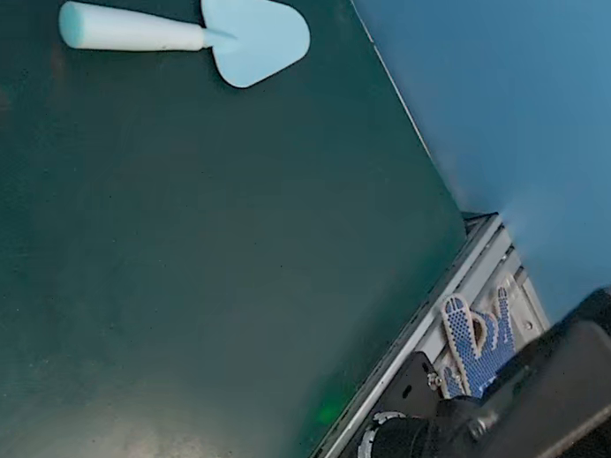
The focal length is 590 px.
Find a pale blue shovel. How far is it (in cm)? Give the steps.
Pixel: (191, 35)
Edges: (101, 6), (303, 55)
Span in pixels = √((303 − 101)² + (55 − 6)²) = 208 px
Real span ≈ 16.0 cm
Depth = focal length × real span ÷ span in pixels = 590 × 16.0 ÷ 208 = 45.4 cm
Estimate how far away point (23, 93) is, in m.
0.37
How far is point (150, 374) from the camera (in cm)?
41.1
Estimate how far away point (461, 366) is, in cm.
63.1
